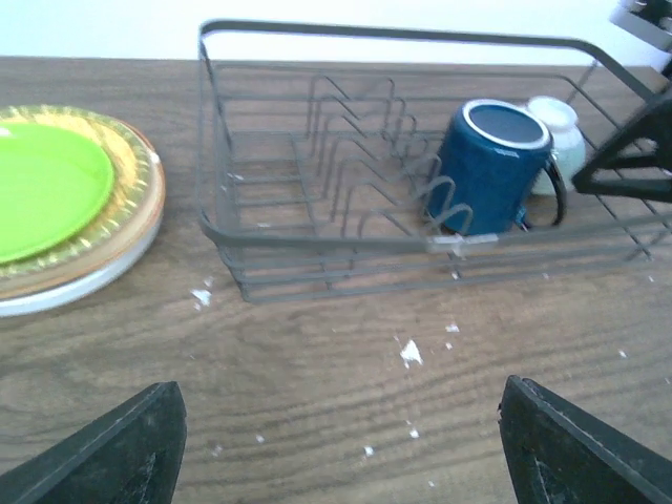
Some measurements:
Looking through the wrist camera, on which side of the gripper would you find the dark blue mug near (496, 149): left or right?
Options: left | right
right
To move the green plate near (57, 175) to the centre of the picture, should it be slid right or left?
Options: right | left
right
